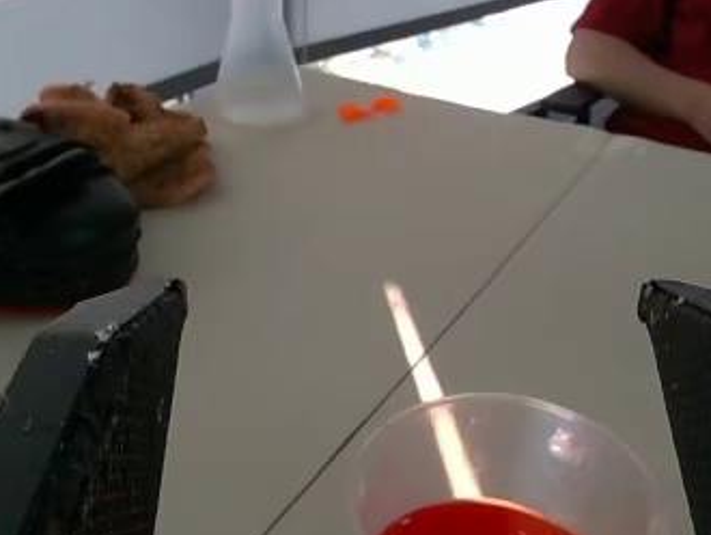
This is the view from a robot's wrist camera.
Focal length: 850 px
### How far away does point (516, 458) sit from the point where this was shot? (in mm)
Around 299mm.

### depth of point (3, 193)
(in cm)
47.1cm.

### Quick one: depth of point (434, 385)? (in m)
Looks like 0.463m.

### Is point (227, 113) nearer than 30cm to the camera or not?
no

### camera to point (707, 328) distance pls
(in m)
Looks like 0.088m.

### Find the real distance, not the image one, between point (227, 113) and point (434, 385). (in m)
0.412m or so.

